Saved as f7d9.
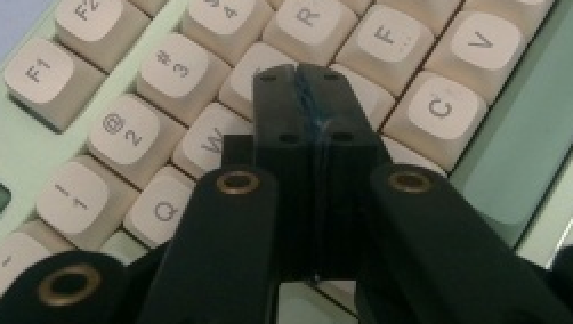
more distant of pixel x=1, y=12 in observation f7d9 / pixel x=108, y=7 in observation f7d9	pixel x=1, y=12 in observation f7d9
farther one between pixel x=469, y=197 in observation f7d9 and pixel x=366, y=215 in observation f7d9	pixel x=469, y=197 in observation f7d9
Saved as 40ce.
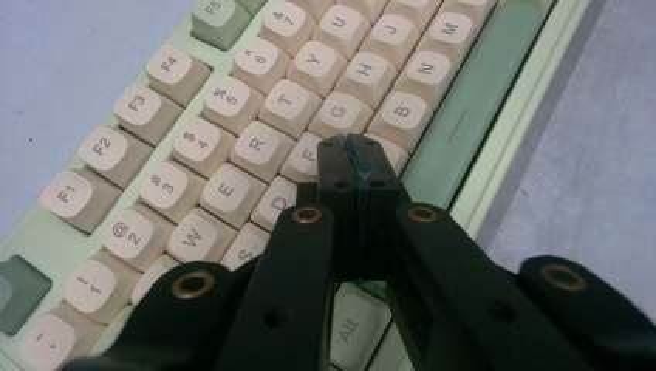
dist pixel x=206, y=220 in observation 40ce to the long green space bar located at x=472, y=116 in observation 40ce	9.3 centimetres
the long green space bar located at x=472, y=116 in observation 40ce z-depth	11.0 centimetres
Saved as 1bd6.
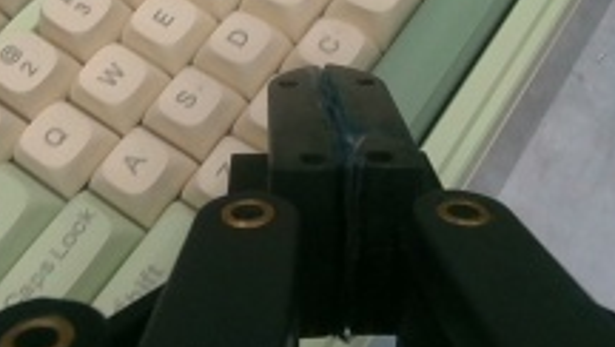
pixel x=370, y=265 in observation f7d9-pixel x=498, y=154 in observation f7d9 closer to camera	pixel x=370, y=265 in observation f7d9
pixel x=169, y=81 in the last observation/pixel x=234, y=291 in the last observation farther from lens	pixel x=169, y=81 in the last observation
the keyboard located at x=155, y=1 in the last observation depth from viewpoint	14.7 centimetres
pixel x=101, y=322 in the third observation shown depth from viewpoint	6.4 centimetres
